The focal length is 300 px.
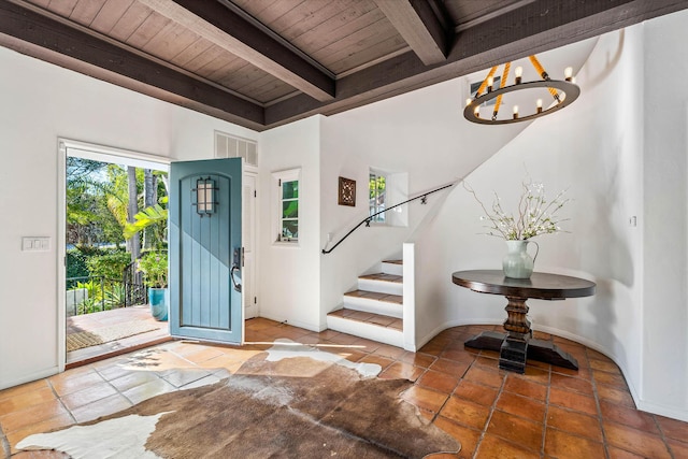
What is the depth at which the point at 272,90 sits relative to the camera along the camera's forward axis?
12.1ft

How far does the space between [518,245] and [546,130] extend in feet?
5.75

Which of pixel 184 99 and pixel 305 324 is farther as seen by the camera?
pixel 305 324

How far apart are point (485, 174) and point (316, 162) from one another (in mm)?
2199

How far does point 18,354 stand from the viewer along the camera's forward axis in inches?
97.5

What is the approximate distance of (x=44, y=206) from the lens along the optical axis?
2609mm

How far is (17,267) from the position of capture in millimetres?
2475

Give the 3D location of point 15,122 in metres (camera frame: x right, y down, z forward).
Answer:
(-2.66, -0.87, 2.45)

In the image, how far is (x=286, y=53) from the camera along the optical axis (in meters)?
2.72

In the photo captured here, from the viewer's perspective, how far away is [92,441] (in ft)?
5.93

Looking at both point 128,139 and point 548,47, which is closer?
point 548,47

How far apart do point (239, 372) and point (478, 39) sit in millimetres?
3428

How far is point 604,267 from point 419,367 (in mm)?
2208

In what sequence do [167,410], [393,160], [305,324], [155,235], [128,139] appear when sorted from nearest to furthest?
[167,410]
[128,139]
[305,324]
[393,160]
[155,235]

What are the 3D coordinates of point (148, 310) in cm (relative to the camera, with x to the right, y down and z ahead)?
(-313, 129, 486)

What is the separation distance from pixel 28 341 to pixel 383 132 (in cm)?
462

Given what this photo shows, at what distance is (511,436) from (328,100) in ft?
11.0

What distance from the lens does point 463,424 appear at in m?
1.99

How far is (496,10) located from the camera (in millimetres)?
2225

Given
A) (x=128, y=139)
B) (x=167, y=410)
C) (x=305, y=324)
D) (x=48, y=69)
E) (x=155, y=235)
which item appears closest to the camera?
(x=167, y=410)

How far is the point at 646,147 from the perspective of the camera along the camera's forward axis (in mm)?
2162

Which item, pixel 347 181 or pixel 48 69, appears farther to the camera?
pixel 347 181

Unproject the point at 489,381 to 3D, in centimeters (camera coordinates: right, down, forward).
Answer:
(124, 129, 257)
